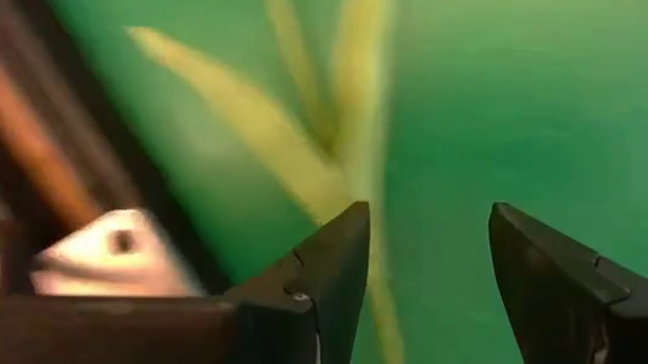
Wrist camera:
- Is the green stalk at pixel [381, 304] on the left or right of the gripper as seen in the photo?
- Left.
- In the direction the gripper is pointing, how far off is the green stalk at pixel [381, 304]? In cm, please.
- 2.3 cm.
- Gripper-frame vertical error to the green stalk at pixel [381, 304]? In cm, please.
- Down by 5.0 cm.
